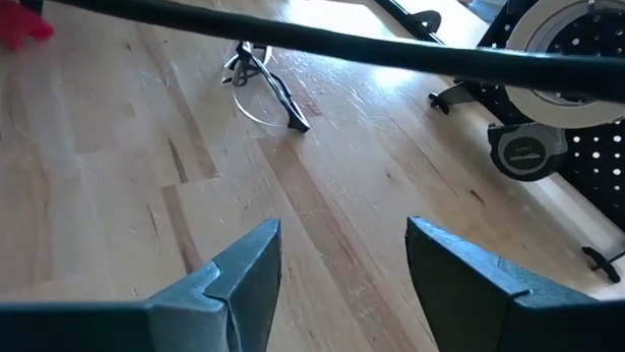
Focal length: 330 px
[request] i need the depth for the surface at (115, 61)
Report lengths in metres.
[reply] Its depth is about 0.298 m.
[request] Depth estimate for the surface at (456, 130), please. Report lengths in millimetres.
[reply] The surface at (456, 130) sits about 419 mm away.
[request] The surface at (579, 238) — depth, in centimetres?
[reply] Maybe 35.0 cm.
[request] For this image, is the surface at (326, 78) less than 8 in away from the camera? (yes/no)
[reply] no
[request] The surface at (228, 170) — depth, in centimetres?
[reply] 25.8 cm, roughly.
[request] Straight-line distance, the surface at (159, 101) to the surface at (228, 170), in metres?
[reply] Estimated: 0.093 m.
